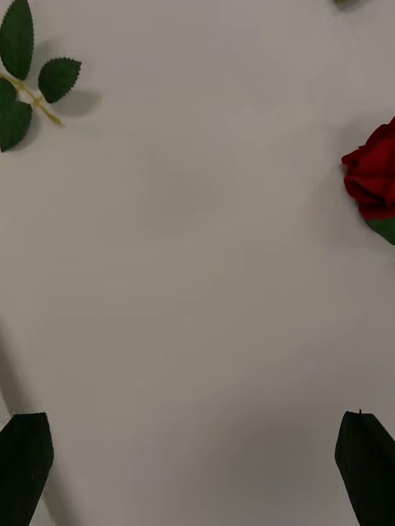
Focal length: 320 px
Operator: will need to grip the dark veined leaf located at (53, 79), how wide is it
Options: 30 mm | 58 mm | 15 mm
Robot: 30 mm
